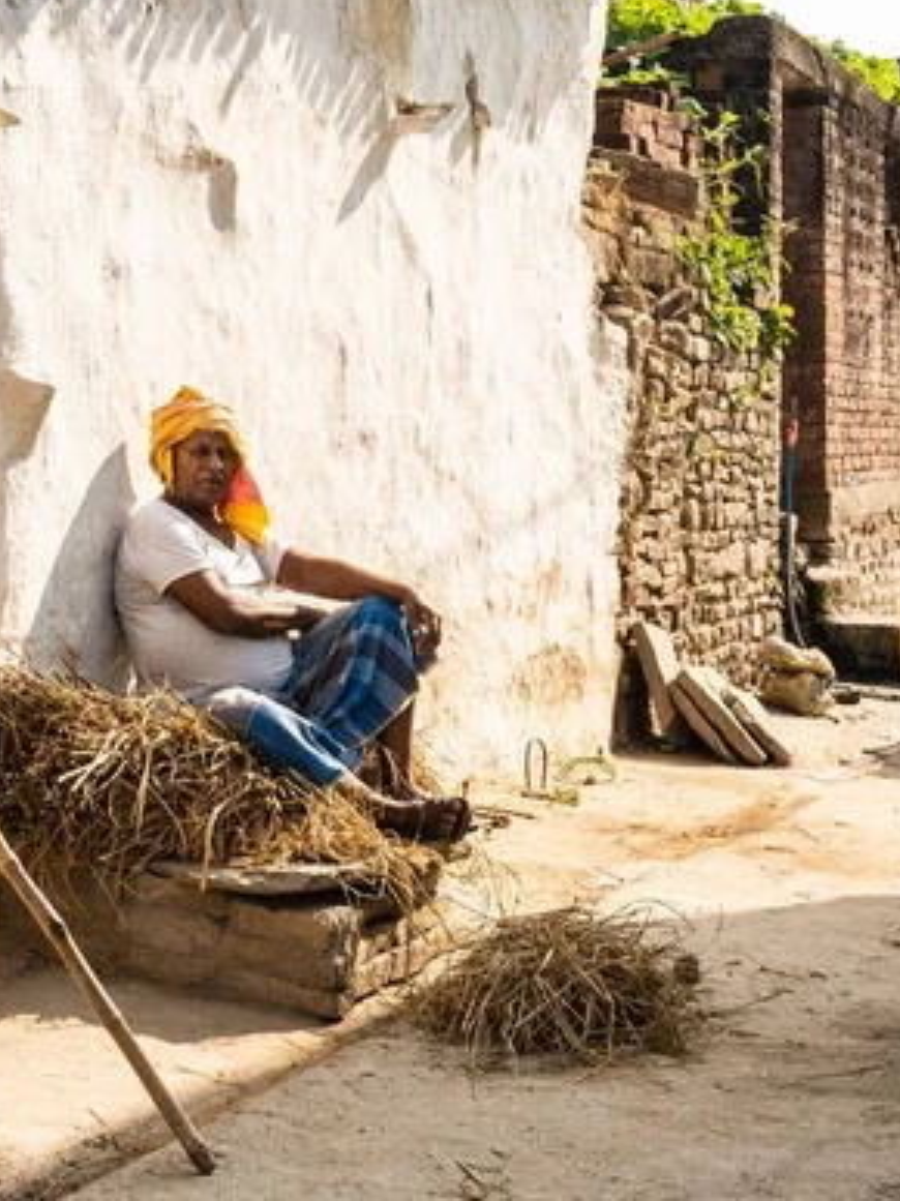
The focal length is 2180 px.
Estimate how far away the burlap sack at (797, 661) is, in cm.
1039.1
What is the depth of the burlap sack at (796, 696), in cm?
1032.0
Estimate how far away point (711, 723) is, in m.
9.008
